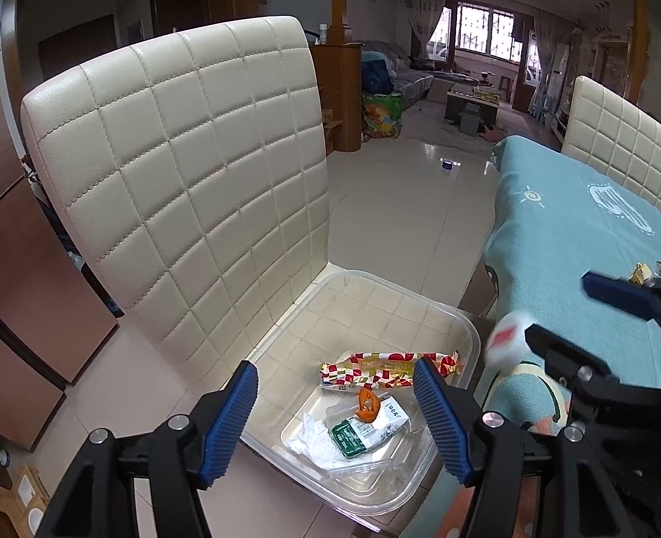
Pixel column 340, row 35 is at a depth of five feet.
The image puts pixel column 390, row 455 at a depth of one foot.
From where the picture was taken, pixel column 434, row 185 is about six feet away.
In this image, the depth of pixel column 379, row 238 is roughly five feet.
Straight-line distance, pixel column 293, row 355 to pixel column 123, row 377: three feet.
